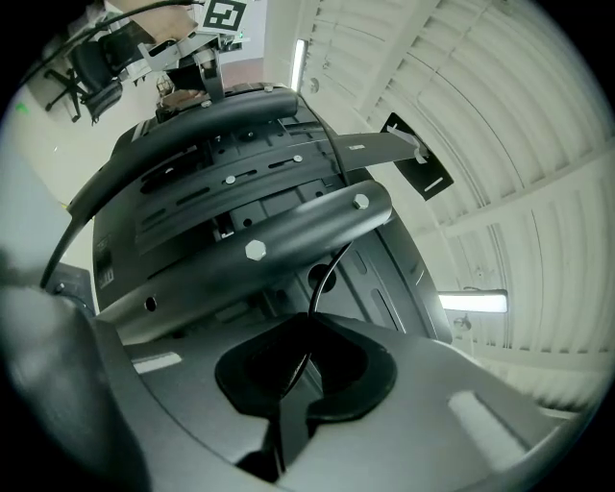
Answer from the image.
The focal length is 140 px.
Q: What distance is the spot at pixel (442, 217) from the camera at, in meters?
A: 1.132
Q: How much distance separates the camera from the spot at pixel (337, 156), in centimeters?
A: 18.8
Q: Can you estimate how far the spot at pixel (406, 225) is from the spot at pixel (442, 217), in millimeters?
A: 463
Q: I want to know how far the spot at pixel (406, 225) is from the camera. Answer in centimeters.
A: 157.6
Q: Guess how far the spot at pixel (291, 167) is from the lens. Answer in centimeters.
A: 17.2
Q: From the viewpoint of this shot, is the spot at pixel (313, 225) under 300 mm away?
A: yes
